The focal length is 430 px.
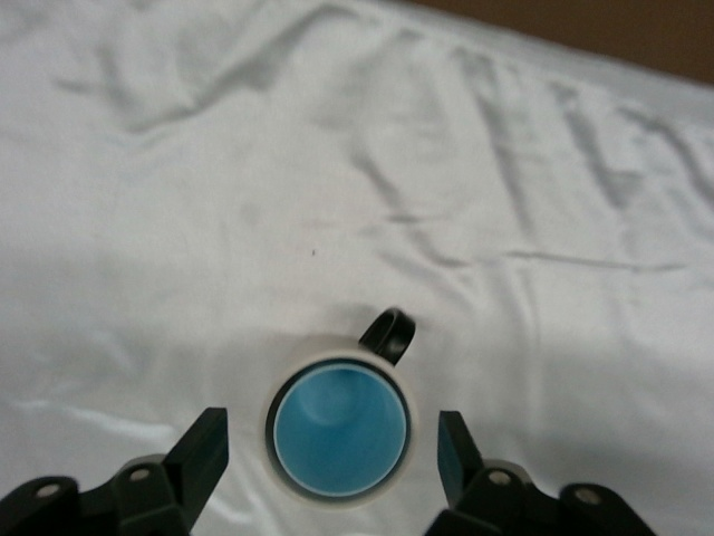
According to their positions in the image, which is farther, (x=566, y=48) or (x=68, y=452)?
(x=566, y=48)

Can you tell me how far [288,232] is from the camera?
32.9 cm

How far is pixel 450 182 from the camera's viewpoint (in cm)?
34.4

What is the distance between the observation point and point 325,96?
13.00 inches

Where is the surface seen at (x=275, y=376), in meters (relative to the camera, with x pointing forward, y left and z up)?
(0.329, 0.065, -0.079)

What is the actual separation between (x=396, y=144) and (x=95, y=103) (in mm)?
223

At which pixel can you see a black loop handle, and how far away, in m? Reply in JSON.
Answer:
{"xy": [391, 333], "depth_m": 0.277}

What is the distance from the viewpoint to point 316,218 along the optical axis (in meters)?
0.33

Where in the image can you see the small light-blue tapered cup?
[341, 433]

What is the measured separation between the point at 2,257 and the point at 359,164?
0.870ft

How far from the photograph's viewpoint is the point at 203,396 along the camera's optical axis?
0.32 meters

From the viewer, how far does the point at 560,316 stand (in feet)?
1.17

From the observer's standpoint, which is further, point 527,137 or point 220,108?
point 527,137

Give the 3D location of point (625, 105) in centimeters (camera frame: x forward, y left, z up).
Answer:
(36.2, -22.4, 14.1)

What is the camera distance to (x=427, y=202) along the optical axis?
13.46 inches

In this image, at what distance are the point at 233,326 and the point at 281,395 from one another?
0.10 m

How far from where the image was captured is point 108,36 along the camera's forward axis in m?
0.31

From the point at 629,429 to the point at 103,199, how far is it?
461mm
